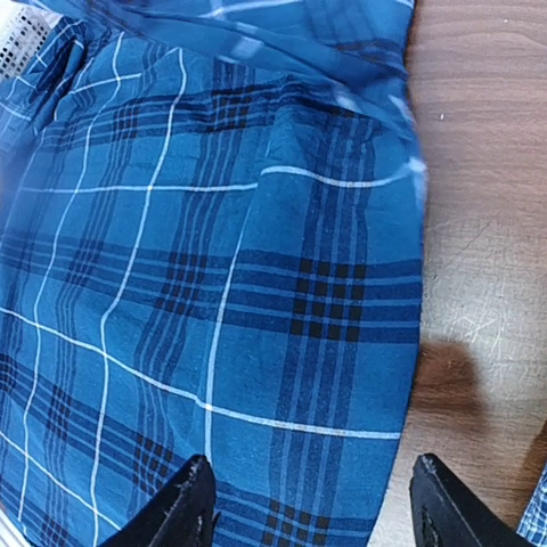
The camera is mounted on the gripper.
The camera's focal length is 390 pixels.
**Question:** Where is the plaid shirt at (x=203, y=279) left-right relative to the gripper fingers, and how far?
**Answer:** Left: 2.4 inches.

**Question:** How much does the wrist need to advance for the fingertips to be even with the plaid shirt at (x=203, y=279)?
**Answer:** About 5.4 inches.

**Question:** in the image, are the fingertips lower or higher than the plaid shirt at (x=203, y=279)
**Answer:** Lower.

